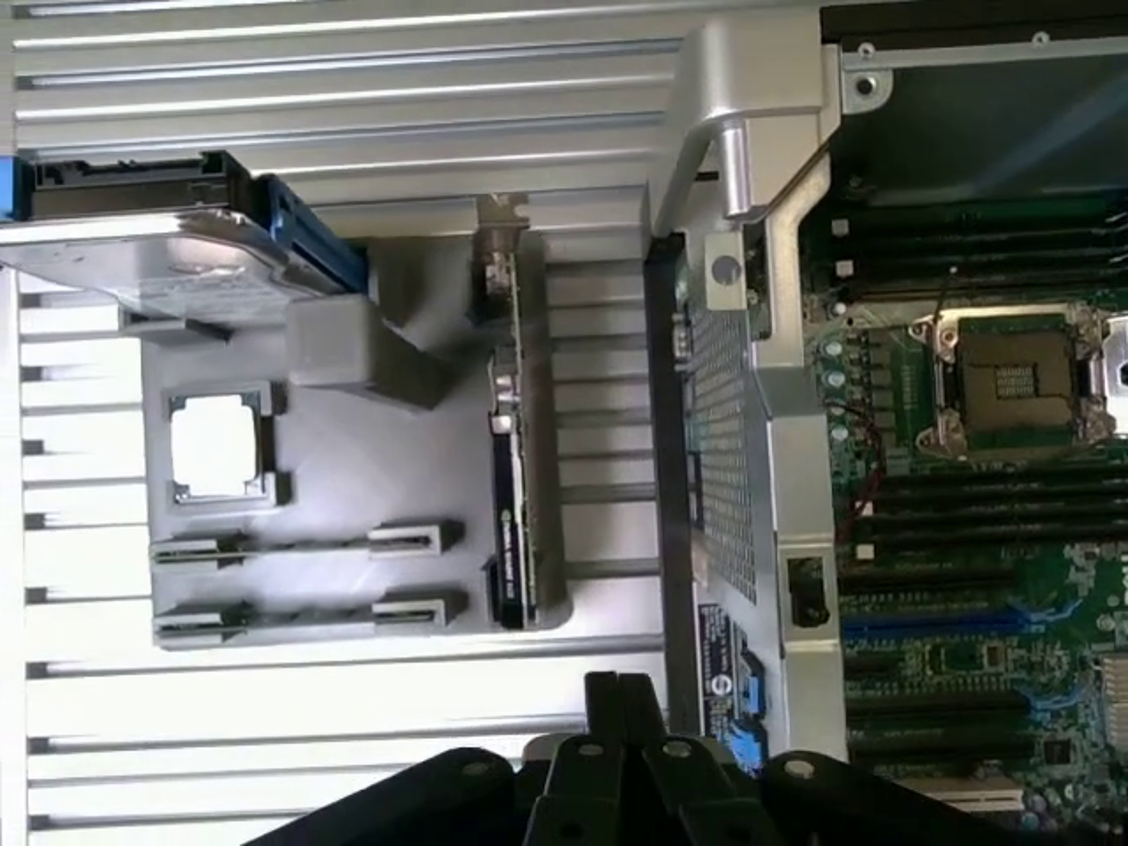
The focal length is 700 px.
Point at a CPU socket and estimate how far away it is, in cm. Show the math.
Pixel: (1016, 369)
Edges: (933, 387), (1101, 377)
Size in pixels = √((1101 − 933)² + (387 − 377)²) = 168 px
True size ≈ 8.3 cm
Distance from the camera = focal length × true size ÷ size in pixels = 700 × 8.3 ÷ 168 = 34.6 cm
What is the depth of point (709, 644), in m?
0.346
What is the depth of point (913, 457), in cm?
34.5
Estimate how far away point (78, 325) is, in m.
0.377
